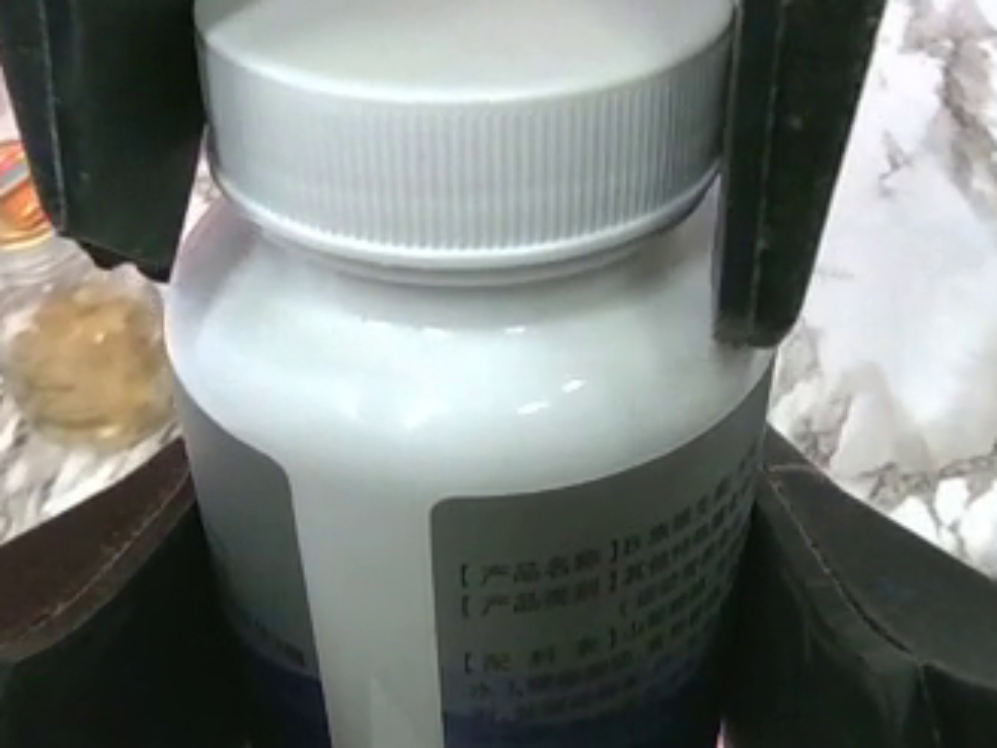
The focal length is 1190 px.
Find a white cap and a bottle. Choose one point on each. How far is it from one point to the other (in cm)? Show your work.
White cap: pixel (448, 86), depth ≈ 7.0 cm
Bottle: pixel (472, 427), depth ≈ 7.8 cm
Offset across the image ≈ 2.1 cm
Depth offset = 7.8 - 7.0 = 0.8 cm
Distance = sqrt(offset across the image^2 + depth offset^2) = sqrt(2.1^2 + 0.8^2) = 2.2 cm
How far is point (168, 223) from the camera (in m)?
0.089
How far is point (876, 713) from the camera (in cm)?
6.6
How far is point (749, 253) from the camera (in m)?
0.075
